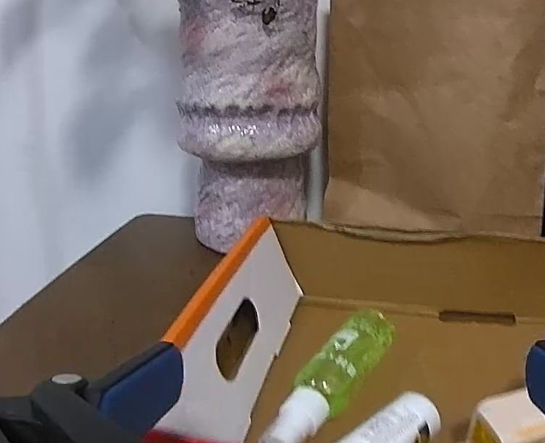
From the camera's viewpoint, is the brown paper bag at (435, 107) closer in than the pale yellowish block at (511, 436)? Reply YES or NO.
NO
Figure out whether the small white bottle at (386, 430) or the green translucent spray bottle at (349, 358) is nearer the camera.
The small white bottle
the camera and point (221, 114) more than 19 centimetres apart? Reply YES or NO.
YES
